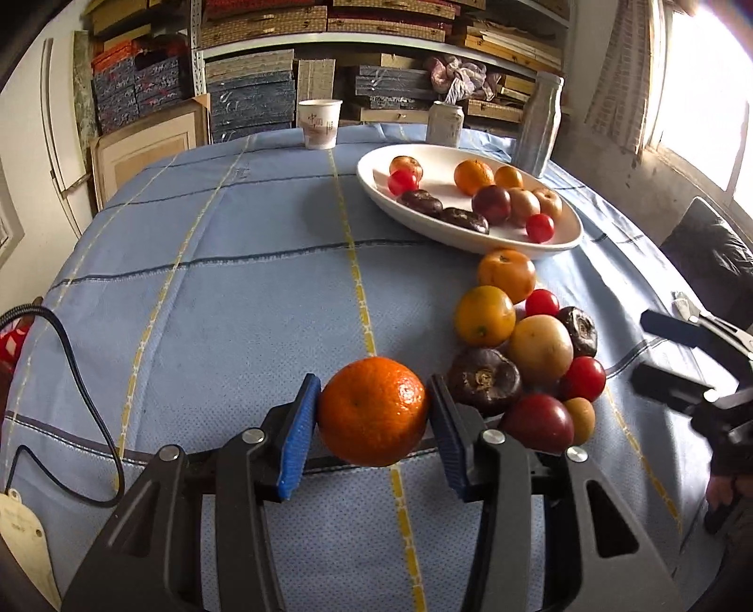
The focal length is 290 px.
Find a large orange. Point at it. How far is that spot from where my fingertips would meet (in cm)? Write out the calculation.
Where the fingertips would meet: pixel (371, 385), depth ≈ 13.1 cm
Large orange: pixel (372, 411), depth ≈ 9.8 cm
Forward = object depth - fingertip depth = 9.8 - 13.1 = -3.3 cm
Right of the fingertips ≈ 0.0 cm
Down from the fingertips ≈ 0.1 cm
Straight-line distance = sqrt(forward^2 + right^2 + down^2) = sqrt((-3.3)^2 + 0.0^2 + 0.1^2) = 3.3 cm
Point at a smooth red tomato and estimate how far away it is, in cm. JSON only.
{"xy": [584, 379], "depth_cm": 13.3}
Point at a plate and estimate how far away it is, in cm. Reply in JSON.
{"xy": [437, 160], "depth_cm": 36.0}
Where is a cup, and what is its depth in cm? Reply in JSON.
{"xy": [320, 116], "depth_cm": 38.1}
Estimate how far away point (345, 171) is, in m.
0.36
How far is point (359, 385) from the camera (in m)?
0.10
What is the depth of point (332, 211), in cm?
27.6
